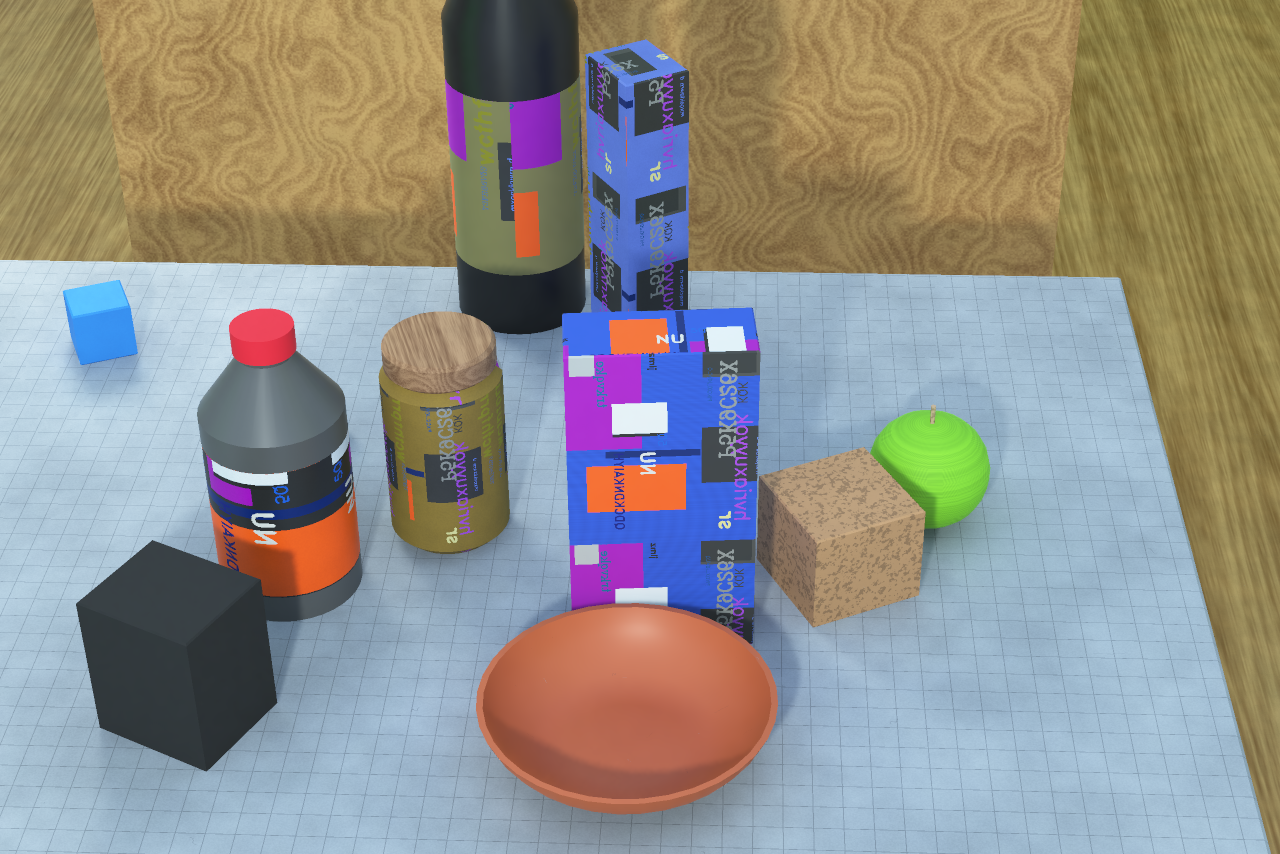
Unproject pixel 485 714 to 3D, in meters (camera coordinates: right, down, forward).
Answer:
(-0.068, 0.127, 0.980)

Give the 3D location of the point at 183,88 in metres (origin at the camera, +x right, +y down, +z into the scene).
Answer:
(-0.343, -0.254, 1.660)

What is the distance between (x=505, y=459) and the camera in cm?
111.6

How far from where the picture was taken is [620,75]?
115.0 cm

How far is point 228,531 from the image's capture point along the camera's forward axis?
3.477 feet

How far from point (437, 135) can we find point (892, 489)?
0.703m

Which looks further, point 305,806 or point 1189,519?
point 1189,519

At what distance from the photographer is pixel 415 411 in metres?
1.070

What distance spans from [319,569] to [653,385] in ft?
0.674

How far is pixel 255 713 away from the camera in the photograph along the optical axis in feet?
3.333

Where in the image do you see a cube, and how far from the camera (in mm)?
(100, 322), 1263 mm

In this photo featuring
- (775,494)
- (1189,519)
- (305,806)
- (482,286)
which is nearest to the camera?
(305,806)

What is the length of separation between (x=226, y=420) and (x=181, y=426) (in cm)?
20.4

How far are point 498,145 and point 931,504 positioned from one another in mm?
322

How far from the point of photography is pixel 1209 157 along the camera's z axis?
9.601 ft

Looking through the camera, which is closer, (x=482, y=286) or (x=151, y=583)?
(x=151, y=583)

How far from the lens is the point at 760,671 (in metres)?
1.001

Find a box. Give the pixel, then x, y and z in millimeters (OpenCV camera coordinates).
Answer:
(839,536), at (94, 52, 1048)

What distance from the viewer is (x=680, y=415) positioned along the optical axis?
0.986m
